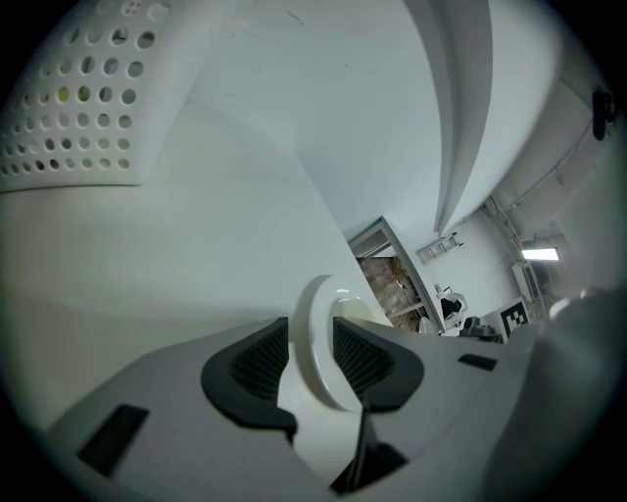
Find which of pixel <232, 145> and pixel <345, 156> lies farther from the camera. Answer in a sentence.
That would be pixel <345, 156>.
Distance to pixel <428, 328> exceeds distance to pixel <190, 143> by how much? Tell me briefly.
Roughly 16.4 inches farther from the camera.
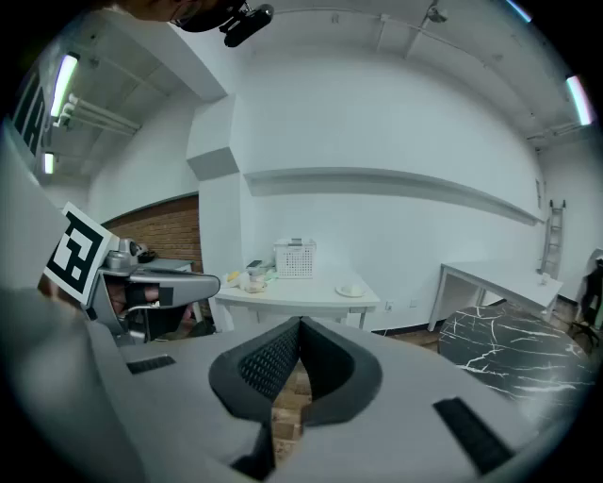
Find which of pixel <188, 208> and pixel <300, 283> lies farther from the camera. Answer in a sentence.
That would be pixel <188, 208>.
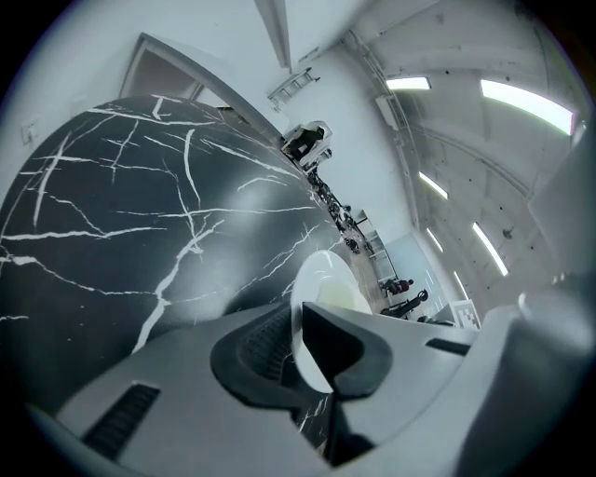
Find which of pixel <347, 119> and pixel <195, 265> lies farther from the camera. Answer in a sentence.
That would be pixel <347, 119>.
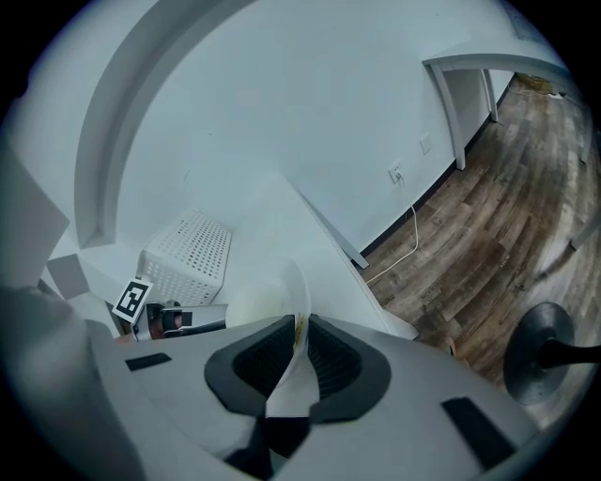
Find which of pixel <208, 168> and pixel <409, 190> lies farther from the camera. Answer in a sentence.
That would be pixel <409, 190>.
